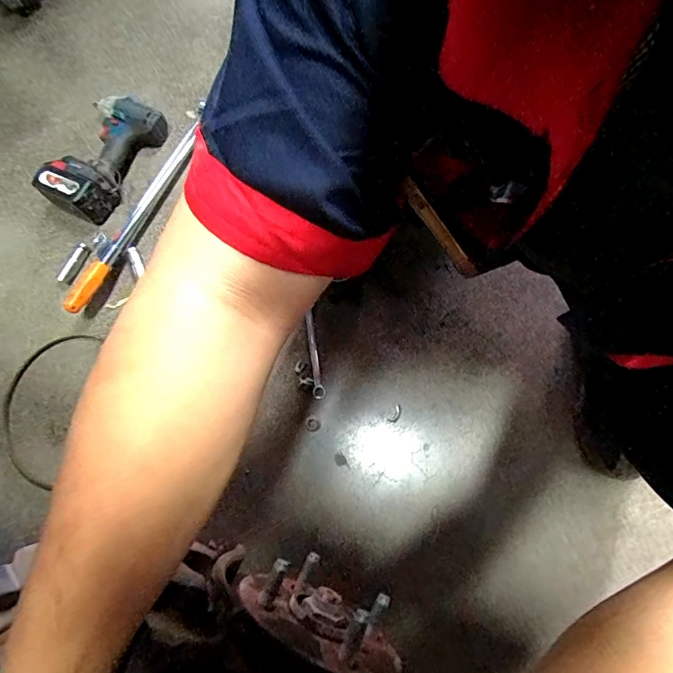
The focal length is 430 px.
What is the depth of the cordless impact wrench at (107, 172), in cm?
82.3
